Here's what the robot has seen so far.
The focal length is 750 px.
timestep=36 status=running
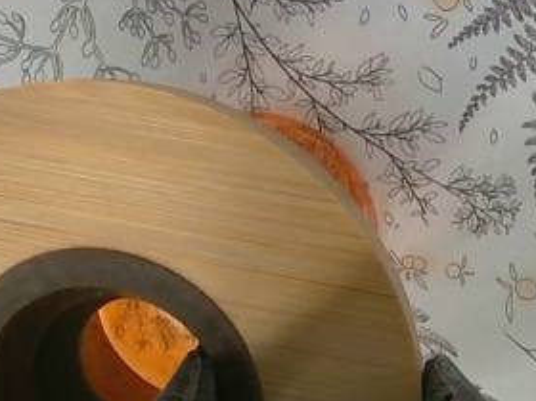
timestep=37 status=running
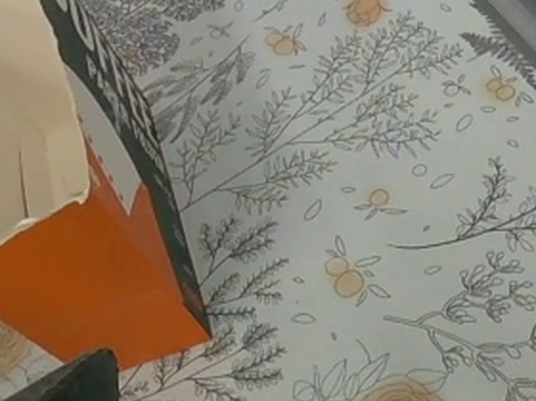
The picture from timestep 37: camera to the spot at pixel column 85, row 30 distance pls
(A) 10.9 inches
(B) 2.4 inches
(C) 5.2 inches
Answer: A
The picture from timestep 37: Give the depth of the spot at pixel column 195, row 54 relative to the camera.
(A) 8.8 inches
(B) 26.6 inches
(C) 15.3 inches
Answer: C
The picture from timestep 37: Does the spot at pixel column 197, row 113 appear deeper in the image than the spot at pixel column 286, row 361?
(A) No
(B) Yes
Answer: B
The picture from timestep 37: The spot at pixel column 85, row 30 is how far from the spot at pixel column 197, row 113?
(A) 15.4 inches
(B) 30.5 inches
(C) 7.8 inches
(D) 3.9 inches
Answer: D
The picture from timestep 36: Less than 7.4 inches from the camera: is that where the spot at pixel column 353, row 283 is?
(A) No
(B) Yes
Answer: B
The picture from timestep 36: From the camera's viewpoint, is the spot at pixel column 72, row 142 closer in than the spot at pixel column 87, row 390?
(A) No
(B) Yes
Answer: B
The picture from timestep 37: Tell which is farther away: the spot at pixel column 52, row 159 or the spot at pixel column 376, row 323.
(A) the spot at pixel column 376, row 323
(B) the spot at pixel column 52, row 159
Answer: B
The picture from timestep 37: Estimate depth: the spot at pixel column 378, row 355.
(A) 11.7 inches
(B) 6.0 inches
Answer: A
